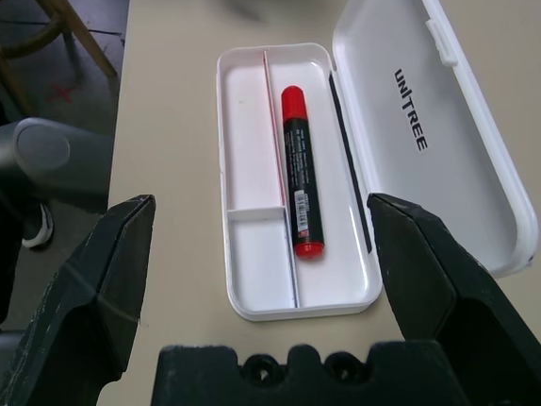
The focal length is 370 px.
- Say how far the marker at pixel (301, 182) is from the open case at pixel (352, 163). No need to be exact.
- 4 cm
